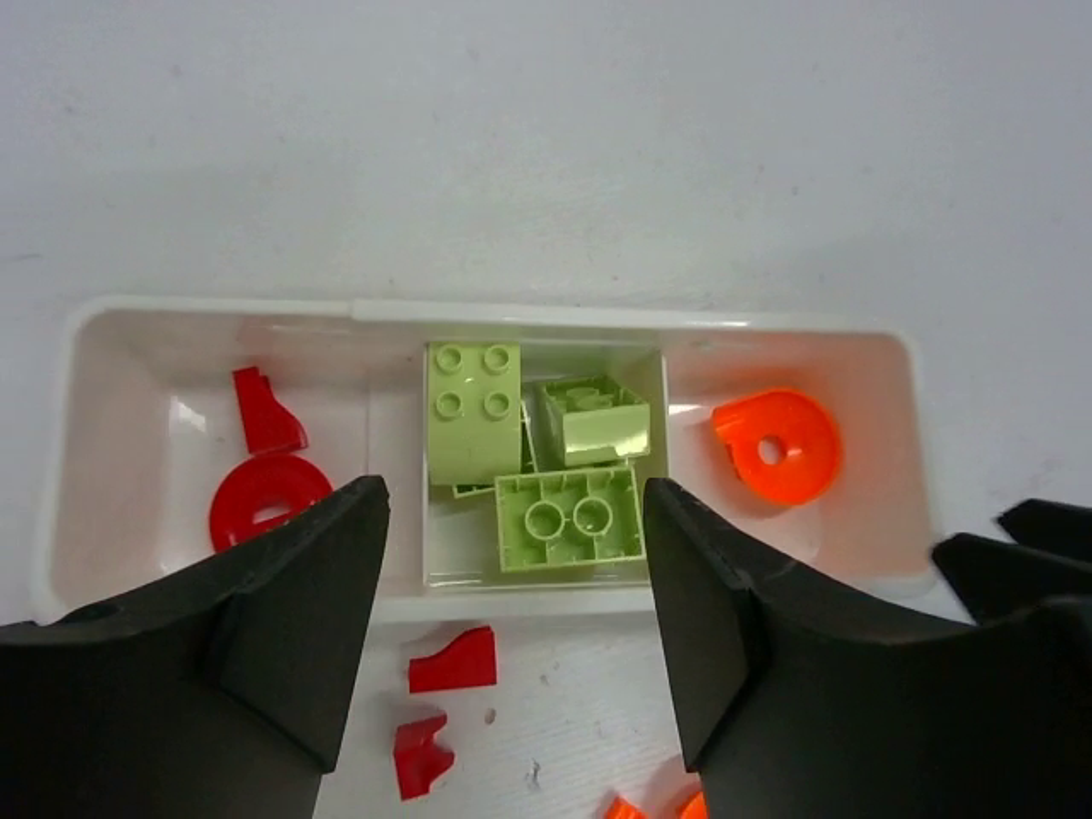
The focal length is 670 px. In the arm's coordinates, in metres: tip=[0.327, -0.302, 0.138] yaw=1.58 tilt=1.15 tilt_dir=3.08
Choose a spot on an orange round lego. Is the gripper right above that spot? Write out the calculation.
Orange round lego: pixel (782, 442)
Going straight down, the gripper lands at: (495, 522)
Offset right in the picture ≈ 0.119 m
Offset up in the picture ≈ 0.037 m
Picture right, in the arm's axes = (cos(yaw), sin(yaw)) = (cos(1.58), sin(1.58)) = (-0.009, 1.000)
Picture up, in the arm's axes = (-sin(yaw), cos(yaw)) = (-1.000, -0.009)
Move = offset right × picture right + offset up × picture up = 0.119 × (-0.009, 1.000) + 0.037 × (-1.000, -0.009) = (-0.038, 0.119) m
Target = tip + move = (0.327, -0.302) + (-0.038, 0.119) = (0.289, -0.183) m
Length of the move = √((-0.038)² + 0.119²) = 0.125 m
Lined up (within 0.02 m)? 0.125 ≥ 0.02, so no
